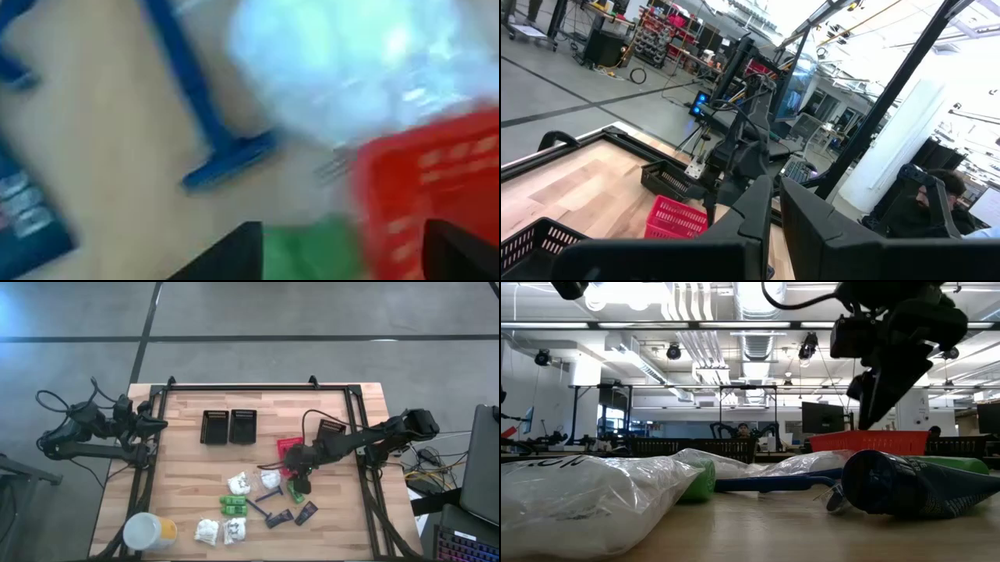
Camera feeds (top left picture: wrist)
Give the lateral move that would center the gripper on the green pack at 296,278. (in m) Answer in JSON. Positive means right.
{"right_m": -0.014}
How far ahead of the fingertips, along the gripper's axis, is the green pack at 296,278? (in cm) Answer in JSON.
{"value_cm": 3.8}
